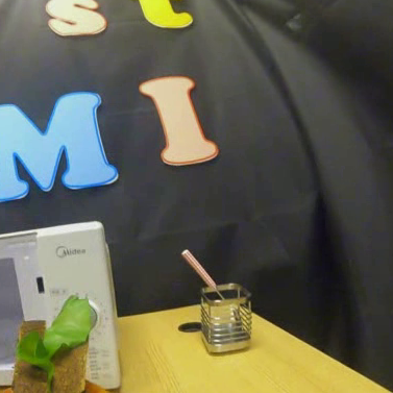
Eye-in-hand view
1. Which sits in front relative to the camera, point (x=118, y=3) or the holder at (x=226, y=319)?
Going with the holder at (x=226, y=319).
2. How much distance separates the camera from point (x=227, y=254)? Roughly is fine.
Close to 85 cm.
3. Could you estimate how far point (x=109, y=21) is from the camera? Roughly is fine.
Somewhere near 91 cm.
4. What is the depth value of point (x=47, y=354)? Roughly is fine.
11 cm.
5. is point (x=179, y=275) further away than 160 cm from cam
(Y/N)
N
